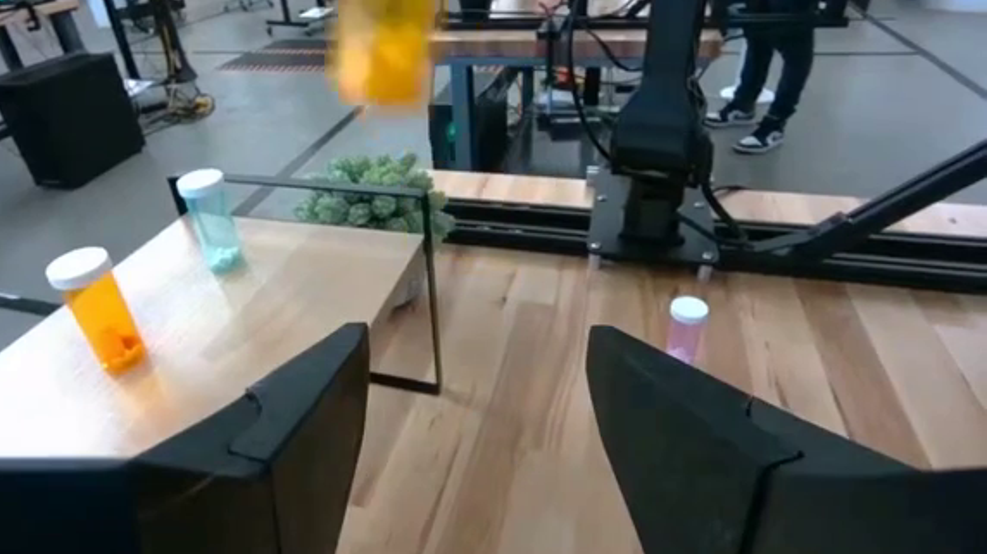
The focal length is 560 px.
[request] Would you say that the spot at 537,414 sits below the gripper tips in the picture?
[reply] Yes.
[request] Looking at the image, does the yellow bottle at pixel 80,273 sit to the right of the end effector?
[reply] no
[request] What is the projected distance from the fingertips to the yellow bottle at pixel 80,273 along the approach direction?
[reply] About 14.4 centimeters.
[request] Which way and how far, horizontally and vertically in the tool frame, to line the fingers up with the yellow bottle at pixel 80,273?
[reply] Left: 17.9 centimeters; down: 4.2 centimeters.
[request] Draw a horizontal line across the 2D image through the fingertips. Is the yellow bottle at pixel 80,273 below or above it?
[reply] Above.
